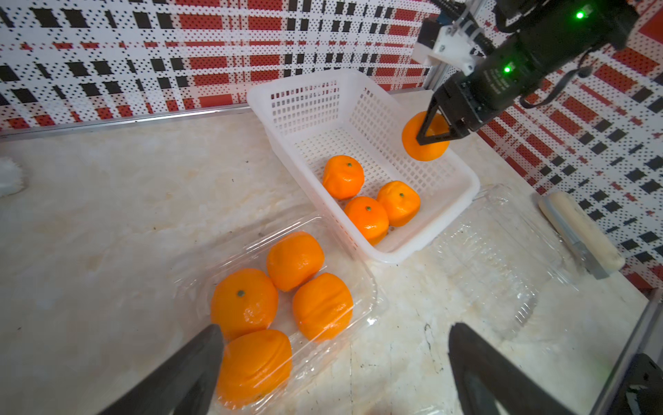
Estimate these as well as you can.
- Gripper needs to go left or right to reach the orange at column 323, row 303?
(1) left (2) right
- 1
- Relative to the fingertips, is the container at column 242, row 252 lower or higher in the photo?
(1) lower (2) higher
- 2
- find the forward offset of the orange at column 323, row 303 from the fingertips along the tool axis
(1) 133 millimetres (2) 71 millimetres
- 1
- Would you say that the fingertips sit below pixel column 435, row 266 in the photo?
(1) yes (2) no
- 1
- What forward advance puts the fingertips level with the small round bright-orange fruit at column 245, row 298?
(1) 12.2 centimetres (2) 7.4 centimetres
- 1
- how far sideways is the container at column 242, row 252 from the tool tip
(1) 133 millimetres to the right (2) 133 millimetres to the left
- 2
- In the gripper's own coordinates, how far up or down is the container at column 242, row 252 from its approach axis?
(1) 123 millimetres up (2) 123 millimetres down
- 2
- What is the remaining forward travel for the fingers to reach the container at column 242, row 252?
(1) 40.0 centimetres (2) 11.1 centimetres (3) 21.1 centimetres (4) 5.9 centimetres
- 3
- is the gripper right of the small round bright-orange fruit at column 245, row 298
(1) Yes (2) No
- 1
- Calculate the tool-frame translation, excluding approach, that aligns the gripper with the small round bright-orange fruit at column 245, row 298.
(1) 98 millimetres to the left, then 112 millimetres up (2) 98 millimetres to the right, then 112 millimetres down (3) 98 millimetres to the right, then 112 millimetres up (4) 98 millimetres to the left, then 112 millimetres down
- 4
